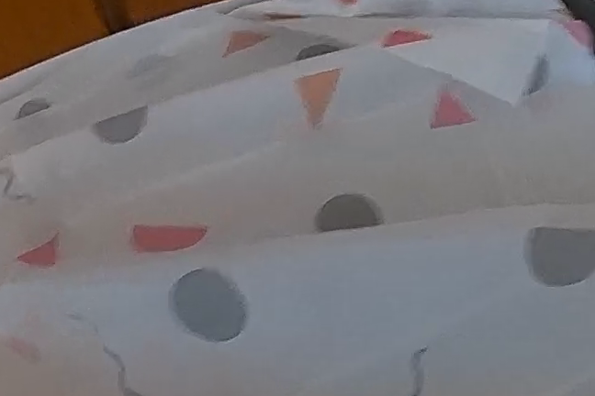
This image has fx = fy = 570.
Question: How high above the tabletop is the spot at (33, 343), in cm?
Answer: It's 0.0 centimeters up.

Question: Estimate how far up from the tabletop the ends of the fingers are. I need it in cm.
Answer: The tips are 7.9 centimeters up.

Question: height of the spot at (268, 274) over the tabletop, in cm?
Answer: Its height is 3.3 centimeters.

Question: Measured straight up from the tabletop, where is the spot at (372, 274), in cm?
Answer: Its height is 3.4 centimeters.

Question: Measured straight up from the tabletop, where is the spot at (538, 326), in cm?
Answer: Its height is 2.3 centimeters.

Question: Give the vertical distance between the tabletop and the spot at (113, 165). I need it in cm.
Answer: Its height is 1.8 centimeters.

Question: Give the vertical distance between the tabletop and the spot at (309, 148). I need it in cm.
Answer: Its height is 0.0 centimeters.

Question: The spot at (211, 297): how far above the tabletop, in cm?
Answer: Its height is 2.6 centimeters.

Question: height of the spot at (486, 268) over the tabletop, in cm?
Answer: Its height is 3.8 centimeters.

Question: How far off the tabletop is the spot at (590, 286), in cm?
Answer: Its height is 3.7 centimeters.

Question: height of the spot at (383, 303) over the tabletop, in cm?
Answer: It's 2.6 centimeters up.

